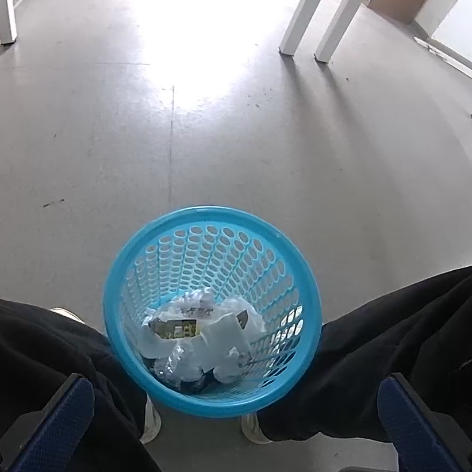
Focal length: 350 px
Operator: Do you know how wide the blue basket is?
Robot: It's about 27.0 centimetres across.
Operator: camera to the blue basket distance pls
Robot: 54.6 centimetres, roughly.
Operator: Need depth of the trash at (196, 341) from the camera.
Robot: Maybe 54.4 centimetres.
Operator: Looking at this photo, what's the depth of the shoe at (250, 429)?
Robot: 59.3 centimetres from the camera.
